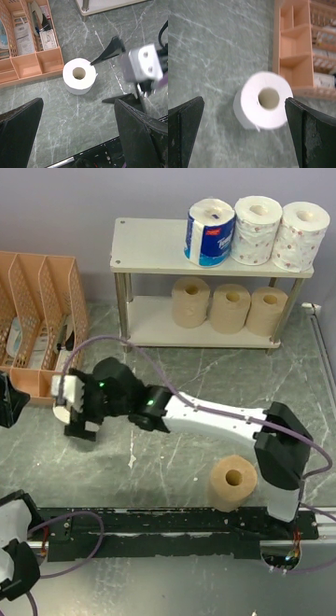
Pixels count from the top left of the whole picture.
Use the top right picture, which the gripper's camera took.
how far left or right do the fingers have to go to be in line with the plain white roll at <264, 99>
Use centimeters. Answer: 3.2 right
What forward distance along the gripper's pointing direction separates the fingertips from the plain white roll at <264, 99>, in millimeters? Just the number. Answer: 63
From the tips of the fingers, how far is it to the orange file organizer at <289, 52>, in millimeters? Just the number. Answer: 281
